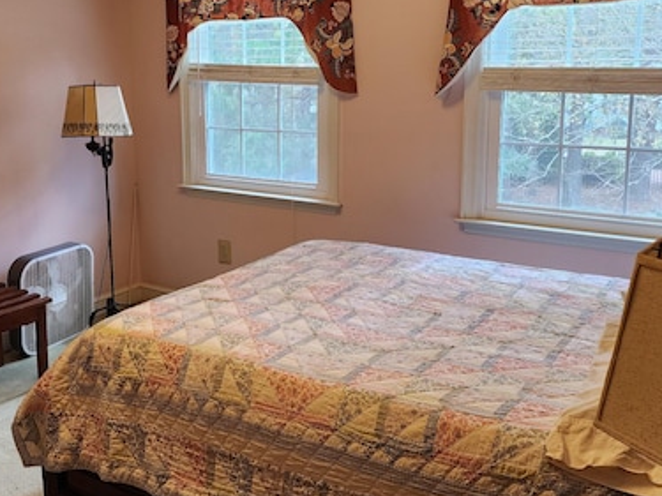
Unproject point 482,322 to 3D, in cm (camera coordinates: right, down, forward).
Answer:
(43, 21, 220)

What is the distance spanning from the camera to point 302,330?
83.3 inches

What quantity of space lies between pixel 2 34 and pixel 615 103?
2.86m

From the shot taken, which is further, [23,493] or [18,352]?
[18,352]

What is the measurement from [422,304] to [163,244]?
7.93 feet

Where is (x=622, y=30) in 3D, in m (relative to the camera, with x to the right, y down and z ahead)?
(1.14, -0.86, 2.95)

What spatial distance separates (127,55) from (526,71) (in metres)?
2.33

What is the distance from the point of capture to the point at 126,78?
13.8ft

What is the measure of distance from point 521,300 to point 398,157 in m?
1.29

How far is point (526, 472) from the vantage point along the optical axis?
1.53 metres

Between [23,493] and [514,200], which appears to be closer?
[23,493]

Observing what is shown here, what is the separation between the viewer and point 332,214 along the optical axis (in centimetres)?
374

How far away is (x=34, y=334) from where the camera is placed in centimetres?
361

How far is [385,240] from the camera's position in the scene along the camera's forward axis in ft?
11.8

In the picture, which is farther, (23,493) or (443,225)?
(443,225)

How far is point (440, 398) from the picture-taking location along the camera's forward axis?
5.60 ft

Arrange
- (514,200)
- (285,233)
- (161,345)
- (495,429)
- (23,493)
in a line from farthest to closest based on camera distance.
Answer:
(285,233) → (514,200) → (23,493) → (161,345) → (495,429)

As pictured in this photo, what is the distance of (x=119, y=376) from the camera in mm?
2034

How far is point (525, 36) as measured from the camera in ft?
10.3

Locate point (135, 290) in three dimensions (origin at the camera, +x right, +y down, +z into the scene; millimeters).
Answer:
(-1225, 265, 4505)

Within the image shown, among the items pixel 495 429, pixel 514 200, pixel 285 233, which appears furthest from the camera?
pixel 285 233

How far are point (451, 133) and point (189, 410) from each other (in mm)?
1924

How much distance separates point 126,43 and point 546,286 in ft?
9.42
